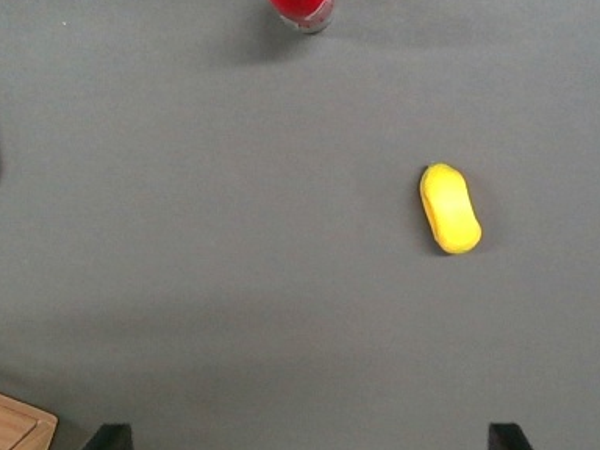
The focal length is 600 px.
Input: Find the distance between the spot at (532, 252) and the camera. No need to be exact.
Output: 23 in
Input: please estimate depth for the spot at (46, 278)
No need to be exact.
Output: 24 in
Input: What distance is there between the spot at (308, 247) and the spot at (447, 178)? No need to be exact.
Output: 6 in
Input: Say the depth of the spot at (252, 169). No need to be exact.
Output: 23 in
